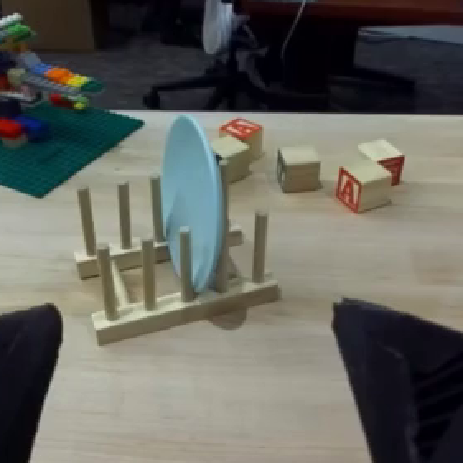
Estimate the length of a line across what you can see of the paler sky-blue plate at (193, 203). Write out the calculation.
True size ≈ 10.8 cm
Edge pixels: (189, 115), (197, 291)
Size in pixels = sqrt((197 - 189)^2 + (291 - 115)^2) = 176 px
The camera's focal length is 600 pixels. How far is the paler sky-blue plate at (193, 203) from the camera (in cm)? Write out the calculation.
Distance = focal length * true size / size in pixels = 600 * 10.8 / 176 = 36.8 cm
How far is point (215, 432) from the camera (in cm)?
33.5
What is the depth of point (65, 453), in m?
0.327
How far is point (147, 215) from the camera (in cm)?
49.8
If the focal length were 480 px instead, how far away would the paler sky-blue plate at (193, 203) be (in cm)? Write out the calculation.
Distance = focal length * true size / size in pixels = 480 * 10.8 / 176 = 29.5 cm
